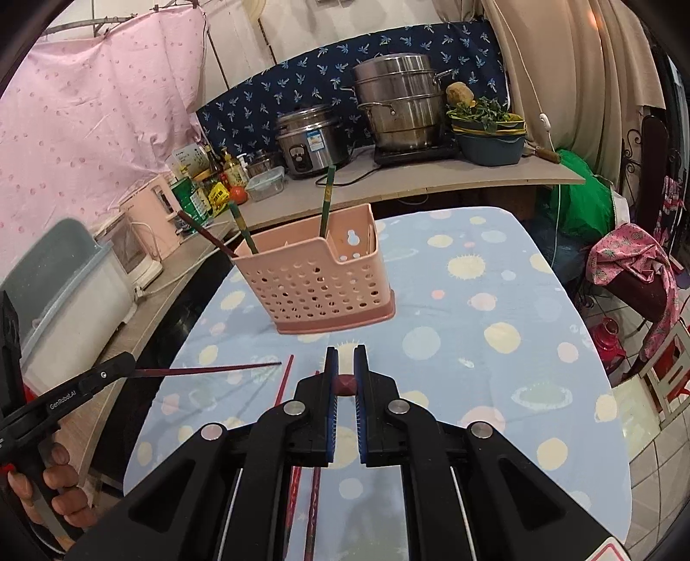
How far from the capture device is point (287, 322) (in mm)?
388

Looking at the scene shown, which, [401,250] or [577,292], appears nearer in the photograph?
[401,250]

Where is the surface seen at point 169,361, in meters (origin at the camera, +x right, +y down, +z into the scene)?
(-0.529, 0.213, 0.650)

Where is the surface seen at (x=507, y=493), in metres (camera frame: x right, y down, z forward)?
(0.037, 0.047, 0.040)

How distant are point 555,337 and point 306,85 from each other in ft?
3.976

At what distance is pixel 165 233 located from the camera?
0.693 metres

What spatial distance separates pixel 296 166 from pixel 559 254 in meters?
1.034

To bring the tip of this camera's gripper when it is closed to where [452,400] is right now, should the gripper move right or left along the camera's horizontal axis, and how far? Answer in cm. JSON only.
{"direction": "right", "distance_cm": 10.9}

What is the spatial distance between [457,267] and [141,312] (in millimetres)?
663

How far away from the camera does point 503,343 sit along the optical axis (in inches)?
10.78

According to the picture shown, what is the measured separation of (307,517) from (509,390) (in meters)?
0.245

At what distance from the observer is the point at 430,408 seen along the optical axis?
0.249m

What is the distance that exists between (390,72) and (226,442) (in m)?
0.851

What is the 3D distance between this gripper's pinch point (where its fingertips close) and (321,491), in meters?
0.186

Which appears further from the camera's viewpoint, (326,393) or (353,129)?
(353,129)

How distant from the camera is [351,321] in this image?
36.8 cm

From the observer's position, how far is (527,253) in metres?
0.372

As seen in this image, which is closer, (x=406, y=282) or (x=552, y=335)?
(x=552, y=335)

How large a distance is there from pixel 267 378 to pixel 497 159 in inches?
30.29

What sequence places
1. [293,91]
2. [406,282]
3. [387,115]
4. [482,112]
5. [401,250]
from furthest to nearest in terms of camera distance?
[293,91], [387,115], [482,112], [401,250], [406,282]

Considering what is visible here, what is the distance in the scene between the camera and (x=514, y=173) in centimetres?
56.7

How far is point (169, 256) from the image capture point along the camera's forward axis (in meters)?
0.708

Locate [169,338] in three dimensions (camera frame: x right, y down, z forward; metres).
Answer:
(-0.503, 0.137, 0.627)

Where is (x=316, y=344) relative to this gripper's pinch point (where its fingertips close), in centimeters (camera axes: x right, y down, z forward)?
(-4.3, 3.9, 23.7)

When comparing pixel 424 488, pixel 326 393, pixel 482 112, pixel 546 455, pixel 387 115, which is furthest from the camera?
pixel 387 115

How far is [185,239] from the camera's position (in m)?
0.749

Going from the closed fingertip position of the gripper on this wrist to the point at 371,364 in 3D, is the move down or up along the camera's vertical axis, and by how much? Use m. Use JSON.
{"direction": "down", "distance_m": 0.054}
